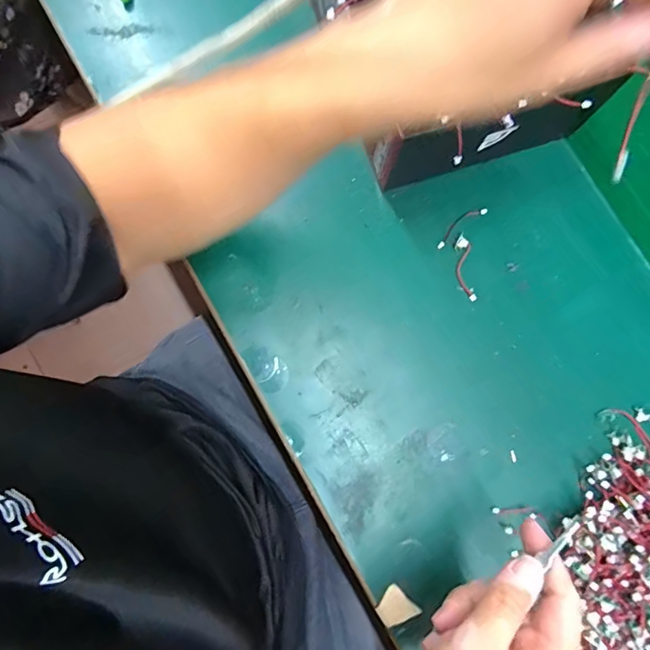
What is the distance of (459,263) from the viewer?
16.05 inches

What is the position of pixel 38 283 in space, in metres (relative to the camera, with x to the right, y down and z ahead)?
(-0.160, -0.023, 0.268)

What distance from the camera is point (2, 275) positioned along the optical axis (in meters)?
0.250

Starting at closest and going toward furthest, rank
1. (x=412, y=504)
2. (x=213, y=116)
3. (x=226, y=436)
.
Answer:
1. (x=213, y=116)
2. (x=412, y=504)
3. (x=226, y=436)

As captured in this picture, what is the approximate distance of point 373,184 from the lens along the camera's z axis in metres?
0.415

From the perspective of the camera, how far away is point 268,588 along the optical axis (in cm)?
44.2

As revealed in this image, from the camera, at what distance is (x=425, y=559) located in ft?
1.233

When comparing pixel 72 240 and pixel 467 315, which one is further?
pixel 467 315

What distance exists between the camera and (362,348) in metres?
0.398

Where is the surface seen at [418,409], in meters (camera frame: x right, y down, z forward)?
(0.077, 0.069, 0.392)

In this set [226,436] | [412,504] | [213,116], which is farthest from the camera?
[226,436]

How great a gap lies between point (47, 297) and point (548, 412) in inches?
14.64

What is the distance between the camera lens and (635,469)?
1.217 feet

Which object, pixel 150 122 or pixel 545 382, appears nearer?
pixel 150 122

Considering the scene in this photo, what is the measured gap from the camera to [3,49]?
695 millimetres

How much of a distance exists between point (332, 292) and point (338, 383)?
3.01 inches

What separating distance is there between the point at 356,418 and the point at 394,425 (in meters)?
0.031

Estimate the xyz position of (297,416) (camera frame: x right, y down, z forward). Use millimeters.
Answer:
(-23, 74, 388)

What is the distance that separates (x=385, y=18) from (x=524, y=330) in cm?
27.7

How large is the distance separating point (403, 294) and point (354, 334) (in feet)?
0.176

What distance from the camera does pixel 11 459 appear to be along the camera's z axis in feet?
0.815

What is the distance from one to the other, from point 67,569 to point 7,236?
0.553 feet

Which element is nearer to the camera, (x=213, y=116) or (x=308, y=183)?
(x=213, y=116)
